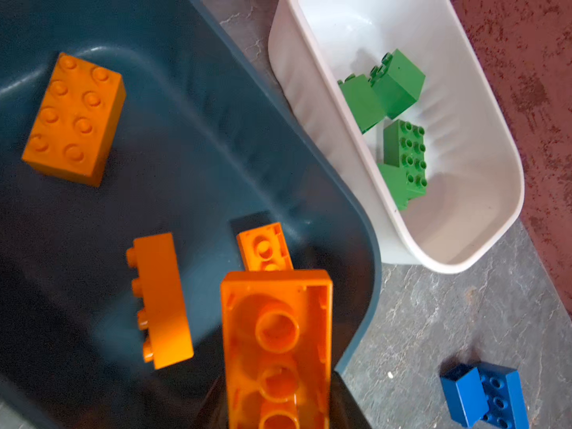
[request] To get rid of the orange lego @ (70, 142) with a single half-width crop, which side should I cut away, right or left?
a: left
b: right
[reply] a
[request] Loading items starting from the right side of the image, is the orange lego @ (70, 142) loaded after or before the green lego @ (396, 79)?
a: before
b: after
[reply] b
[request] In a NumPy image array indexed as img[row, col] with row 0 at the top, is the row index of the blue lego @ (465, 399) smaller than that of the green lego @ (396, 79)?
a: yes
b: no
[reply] b
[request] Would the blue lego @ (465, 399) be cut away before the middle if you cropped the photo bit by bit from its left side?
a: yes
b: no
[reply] b
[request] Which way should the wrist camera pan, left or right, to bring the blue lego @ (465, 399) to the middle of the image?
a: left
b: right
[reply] b
